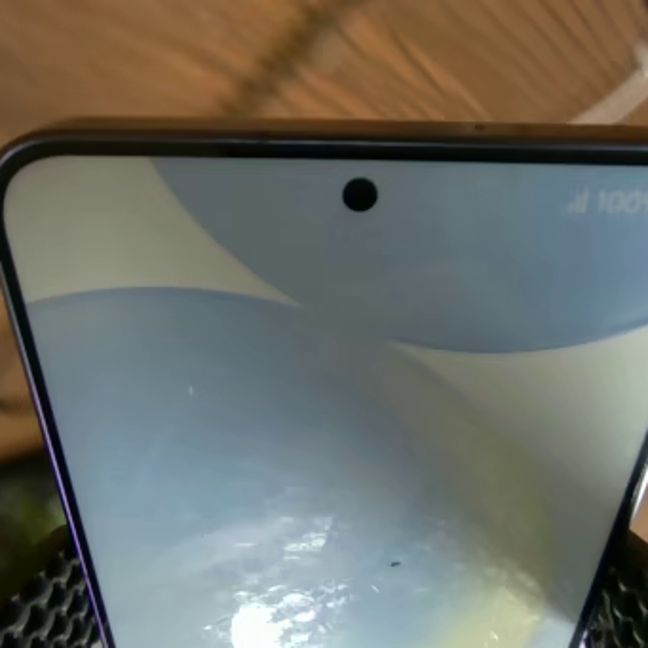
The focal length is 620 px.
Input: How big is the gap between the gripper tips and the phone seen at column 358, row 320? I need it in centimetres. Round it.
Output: 4 cm
